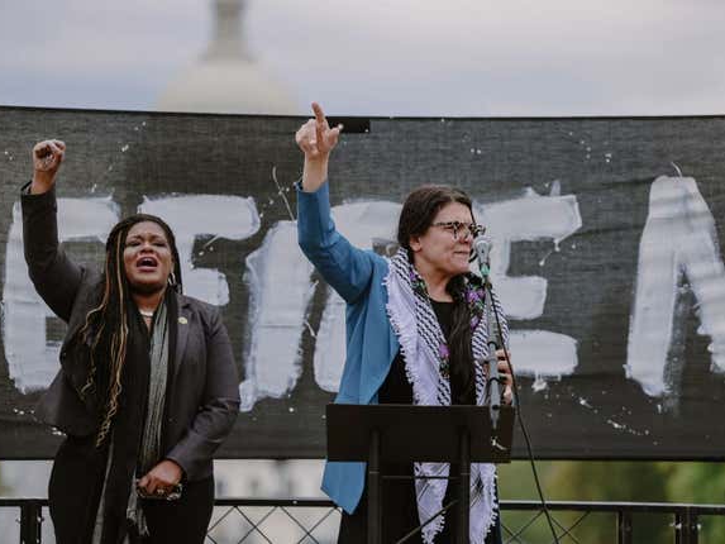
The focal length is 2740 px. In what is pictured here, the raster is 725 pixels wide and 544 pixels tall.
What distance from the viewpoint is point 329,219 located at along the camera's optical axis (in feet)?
30.8

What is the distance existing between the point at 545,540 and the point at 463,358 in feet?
165

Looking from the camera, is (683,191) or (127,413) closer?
(127,413)

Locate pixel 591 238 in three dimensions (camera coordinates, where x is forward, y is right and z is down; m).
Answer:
(13.53, 1.13, -0.17)

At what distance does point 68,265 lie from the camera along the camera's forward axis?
10.5 m

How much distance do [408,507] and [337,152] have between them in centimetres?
427

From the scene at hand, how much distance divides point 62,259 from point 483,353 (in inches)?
69.9

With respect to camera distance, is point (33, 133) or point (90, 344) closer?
point (90, 344)

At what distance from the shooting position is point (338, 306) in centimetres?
1353

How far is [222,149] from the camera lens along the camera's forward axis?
1343cm

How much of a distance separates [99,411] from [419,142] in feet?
12.3

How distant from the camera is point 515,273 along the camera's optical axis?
44.4 ft

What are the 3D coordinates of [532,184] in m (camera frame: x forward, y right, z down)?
(13.52, 0.84, -0.43)

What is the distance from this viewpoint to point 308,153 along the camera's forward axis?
9.27 m

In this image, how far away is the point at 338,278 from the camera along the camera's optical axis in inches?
376

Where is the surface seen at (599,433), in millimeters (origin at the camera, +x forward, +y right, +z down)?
(13402, 1160, 791)

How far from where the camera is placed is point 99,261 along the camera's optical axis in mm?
13338

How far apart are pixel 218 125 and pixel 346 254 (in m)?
4.03

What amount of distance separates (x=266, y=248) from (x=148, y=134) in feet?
2.65

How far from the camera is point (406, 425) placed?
8.89m
